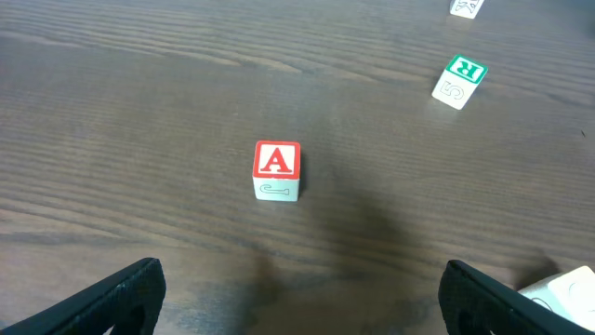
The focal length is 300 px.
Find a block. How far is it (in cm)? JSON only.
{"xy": [275, 171], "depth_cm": 19.3}
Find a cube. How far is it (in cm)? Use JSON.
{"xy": [562, 292], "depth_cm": 16.0}
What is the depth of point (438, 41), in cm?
33.0
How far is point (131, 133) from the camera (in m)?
0.243
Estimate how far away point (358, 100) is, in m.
0.274
